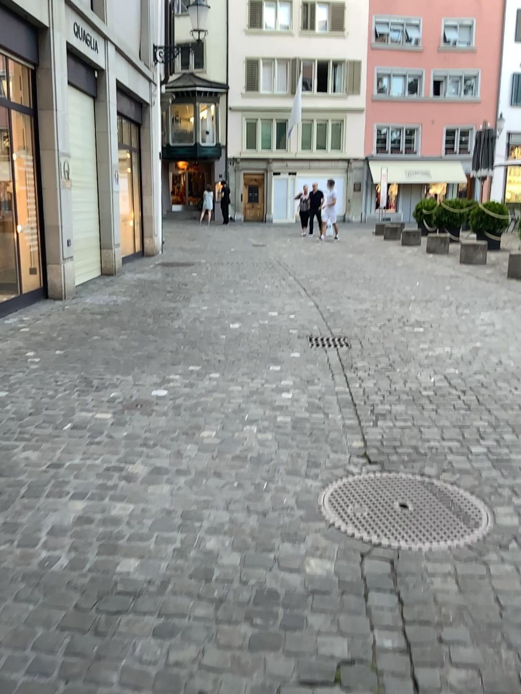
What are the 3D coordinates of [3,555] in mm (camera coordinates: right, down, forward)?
(-920, 747, 2361)

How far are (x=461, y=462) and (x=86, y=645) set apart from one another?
82.4 inches

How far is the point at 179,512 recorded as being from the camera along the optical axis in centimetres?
275

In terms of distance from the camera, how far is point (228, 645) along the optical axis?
194 cm

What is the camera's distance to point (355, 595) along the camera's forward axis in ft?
7.27

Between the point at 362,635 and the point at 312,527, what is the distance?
679 mm

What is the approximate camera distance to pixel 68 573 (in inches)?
89.0

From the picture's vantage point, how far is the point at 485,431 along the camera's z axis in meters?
3.77

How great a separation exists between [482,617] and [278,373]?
2939 millimetres

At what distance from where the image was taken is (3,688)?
1737 mm

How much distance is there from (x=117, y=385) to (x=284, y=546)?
226 centimetres

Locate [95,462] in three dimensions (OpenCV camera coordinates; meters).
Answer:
(-0.80, 0.56, 3.20)

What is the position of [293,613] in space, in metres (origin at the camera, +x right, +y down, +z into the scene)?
(0.10, 0.84, 2.10)

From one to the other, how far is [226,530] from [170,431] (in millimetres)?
1157

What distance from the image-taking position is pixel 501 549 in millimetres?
2525

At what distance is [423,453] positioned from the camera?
11.4 feet

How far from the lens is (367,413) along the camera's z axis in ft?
13.5
